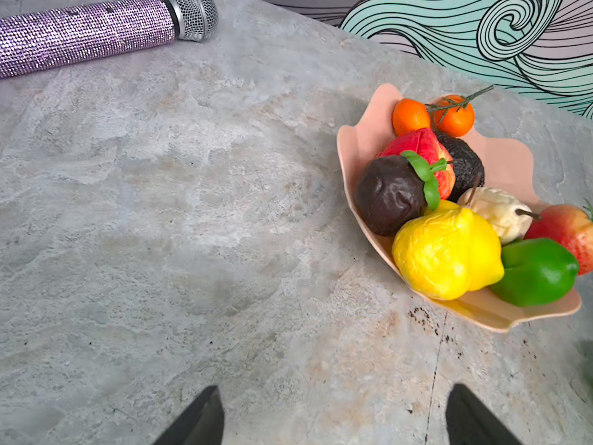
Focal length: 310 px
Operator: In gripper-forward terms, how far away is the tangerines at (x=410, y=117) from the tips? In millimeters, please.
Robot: Roughly 255 mm.
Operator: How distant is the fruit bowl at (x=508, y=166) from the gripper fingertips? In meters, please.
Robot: Roughly 0.351 m.
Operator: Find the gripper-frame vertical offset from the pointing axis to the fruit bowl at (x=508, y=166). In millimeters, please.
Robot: 26 mm down.
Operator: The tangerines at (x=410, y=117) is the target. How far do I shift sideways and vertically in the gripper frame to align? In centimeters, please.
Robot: 7.8 cm right, 3.1 cm up.
